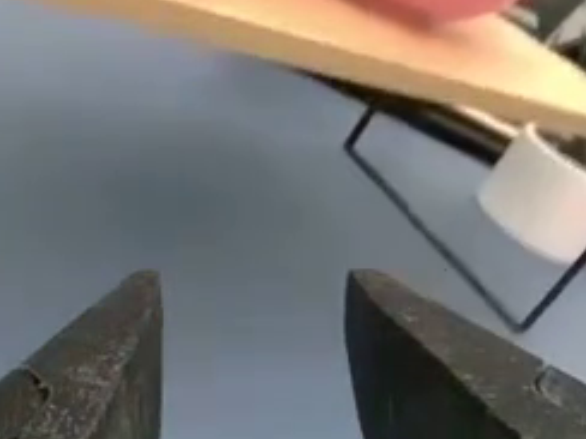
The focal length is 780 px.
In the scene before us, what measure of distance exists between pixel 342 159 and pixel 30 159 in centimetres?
27.9

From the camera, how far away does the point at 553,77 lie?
0.45 meters

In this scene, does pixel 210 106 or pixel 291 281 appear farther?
pixel 210 106

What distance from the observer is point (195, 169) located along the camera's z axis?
487mm

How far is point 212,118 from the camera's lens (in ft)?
1.84

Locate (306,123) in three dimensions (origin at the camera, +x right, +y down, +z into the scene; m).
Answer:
(0.009, -0.079, 0.643)

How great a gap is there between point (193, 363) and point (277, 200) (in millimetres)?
186

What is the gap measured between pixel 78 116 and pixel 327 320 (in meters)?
0.19

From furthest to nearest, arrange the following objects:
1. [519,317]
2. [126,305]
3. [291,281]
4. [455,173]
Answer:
[455,173]
[519,317]
[291,281]
[126,305]

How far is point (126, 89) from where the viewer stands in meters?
0.53

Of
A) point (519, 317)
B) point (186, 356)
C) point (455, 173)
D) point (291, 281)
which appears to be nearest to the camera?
point (186, 356)

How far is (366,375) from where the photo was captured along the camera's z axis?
0.326ft

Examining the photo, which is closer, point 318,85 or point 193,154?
point 193,154

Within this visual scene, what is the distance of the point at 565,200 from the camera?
2.014ft

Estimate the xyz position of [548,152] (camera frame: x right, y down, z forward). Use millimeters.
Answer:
(191, -52, 621)

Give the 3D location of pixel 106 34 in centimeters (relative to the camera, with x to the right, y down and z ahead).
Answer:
(-14.7, -14.6, 59.4)

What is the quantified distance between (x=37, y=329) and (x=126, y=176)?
14.7 centimetres

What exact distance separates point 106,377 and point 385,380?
0.04 metres

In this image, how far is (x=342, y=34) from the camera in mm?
304

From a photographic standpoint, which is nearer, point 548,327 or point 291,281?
point 291,281

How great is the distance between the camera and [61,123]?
447 millimetres

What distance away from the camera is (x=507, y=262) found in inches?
23.73

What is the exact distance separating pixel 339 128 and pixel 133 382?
2.000 ft
